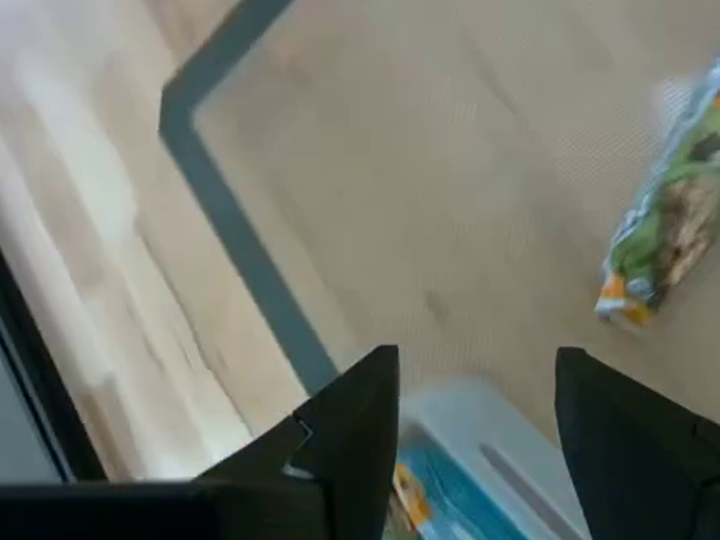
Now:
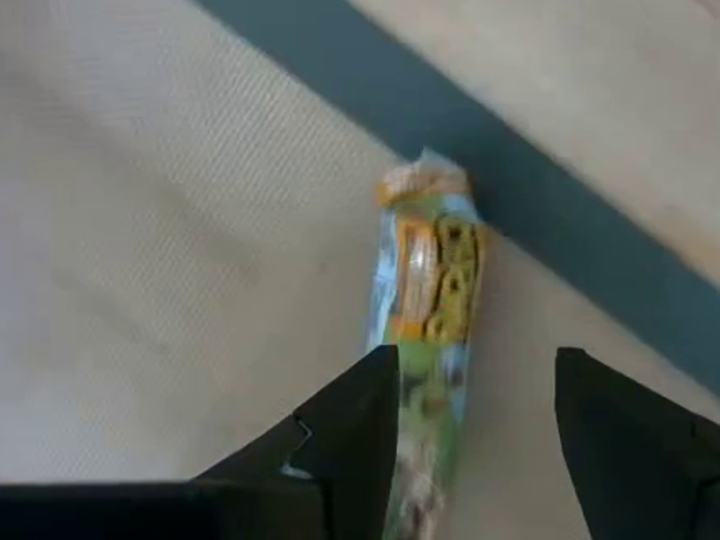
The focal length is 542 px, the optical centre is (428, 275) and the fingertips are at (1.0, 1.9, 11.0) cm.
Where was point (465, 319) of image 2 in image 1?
out of view
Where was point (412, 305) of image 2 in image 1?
out of view
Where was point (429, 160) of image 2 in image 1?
out of view
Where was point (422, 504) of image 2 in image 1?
[684, 246]
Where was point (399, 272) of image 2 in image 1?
out of view
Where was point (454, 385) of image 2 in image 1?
out of view
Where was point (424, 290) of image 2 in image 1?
out of view
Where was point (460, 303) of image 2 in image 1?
out of view
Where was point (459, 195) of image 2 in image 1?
out of view
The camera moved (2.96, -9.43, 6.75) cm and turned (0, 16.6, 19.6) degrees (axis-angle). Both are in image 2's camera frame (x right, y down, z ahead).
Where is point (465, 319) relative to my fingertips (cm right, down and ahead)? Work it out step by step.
Same point in image 1: out of view, so can't triangulate
Depth by eye ≈ 13.9 cm
Right of the camera = (x - centre x) · depth / focal length = (465 - 428) · 13.9 / 542 = 0.9 cm
Down from the camera = (y - centre y) · depth / focal length = (319 - 275) · 13.9 / 542 = 1.1 cm
From the fingertips = (right, down, depth) - fingertips = (0.9, 1.1, 13.9) - (1.0, 1.9, 11.0) = (-0.1, -0.8, 2.9) cm
Between the fingers? no
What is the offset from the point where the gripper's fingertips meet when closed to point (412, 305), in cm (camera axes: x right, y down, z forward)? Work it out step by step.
Same point in image 1: out of view, so can't triangulate
Depth by eye ≈ 13.5 cm
Right of the camera = (x - centre x) · depth / focal length = (412 - 428) · 13.5 / 542 = -0.4 cm
Down from the camera = (y - centre y) · depth / focal length = (305 - 275) · 13.5 / 542 = 0.7 cm
From the fingertips = (right, down, depth) - fingertips = (-0.4, 0.7, 13.5) - (1.0, 1.9, 11.0) = (-1.4, -1.2, 2.5) cm
Between the fingers? no
